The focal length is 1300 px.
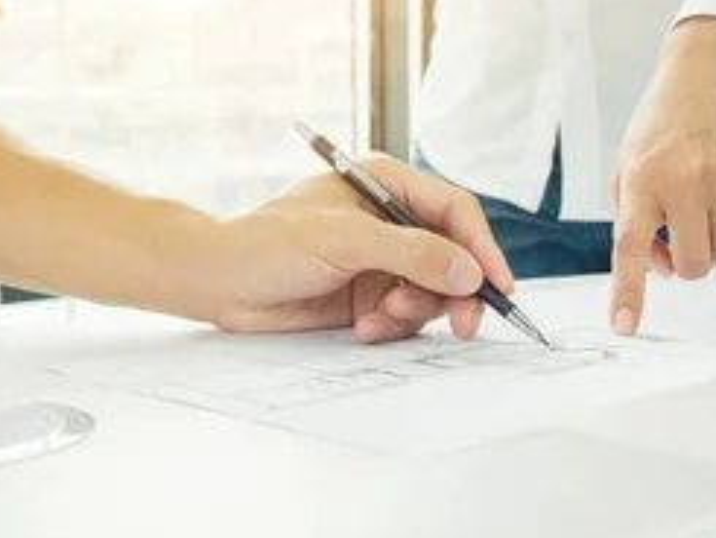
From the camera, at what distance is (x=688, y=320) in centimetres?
81

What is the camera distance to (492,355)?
708mm

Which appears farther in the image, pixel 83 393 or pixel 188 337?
pixel 188 337

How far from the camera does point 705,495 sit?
0.41m

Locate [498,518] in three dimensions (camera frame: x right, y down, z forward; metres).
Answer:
(0.04, 0.08, 0.39)

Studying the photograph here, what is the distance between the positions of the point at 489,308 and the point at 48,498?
459 mm

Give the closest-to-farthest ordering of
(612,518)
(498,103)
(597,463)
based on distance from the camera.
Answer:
(612,518) < (597,463) < (498,103)

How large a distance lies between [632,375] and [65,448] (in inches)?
11.1

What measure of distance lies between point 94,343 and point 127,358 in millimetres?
56

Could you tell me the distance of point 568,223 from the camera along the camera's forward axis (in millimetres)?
1225

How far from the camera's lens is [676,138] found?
2.73 ft

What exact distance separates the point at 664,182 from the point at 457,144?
0.48 metres

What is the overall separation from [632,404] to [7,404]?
28 cm

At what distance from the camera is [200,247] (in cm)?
76

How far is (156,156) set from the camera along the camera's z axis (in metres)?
2.24

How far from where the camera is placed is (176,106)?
2.24m

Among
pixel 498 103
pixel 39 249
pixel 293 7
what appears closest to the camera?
pixel 39 249

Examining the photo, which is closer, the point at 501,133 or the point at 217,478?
the point at 217,478

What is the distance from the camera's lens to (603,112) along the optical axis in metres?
1.21

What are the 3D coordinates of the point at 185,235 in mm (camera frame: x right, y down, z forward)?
(-101, -19, 769)

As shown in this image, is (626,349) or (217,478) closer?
(217,478)

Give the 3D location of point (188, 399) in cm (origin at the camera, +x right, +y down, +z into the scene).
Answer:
(-8, 6, 60)

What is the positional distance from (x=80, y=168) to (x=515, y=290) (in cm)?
32
